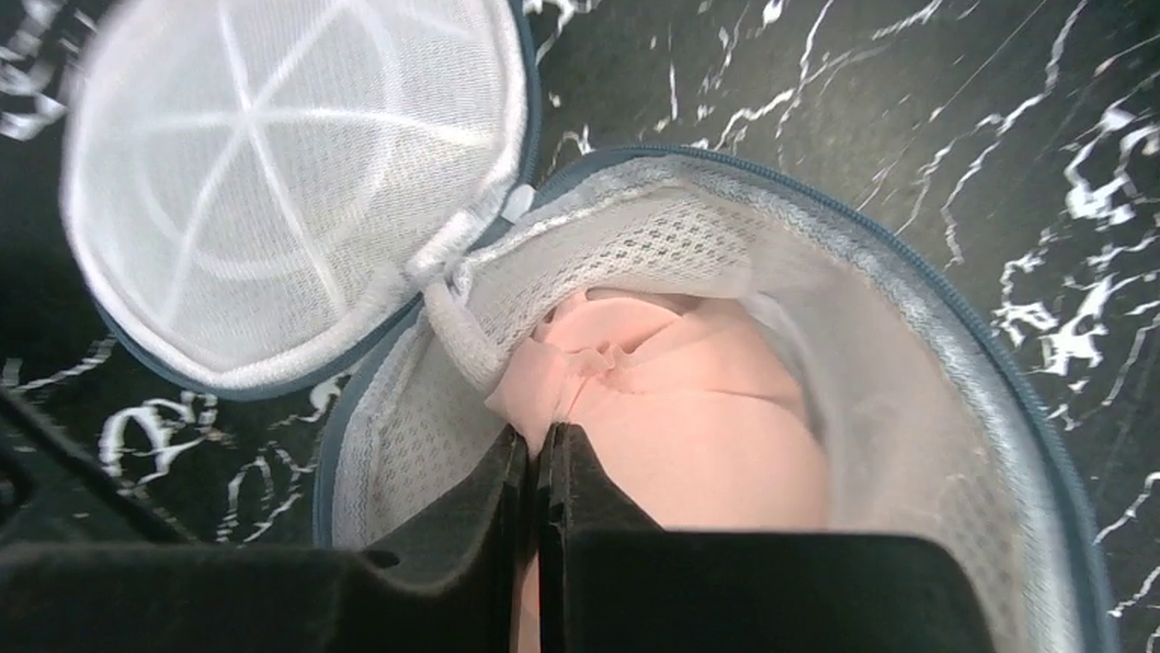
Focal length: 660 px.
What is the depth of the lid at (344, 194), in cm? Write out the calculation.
True size ≈ 15.2 cm
Endpoints: (62, 194), (508, 194)
Apparent size = 508 − 62 = 446 px
Depth = focal length × true size / apparent size = 660 × 15.2 / 446 = 22.5 cm
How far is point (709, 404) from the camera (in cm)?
20.0
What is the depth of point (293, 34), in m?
0.208
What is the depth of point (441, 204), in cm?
20.6
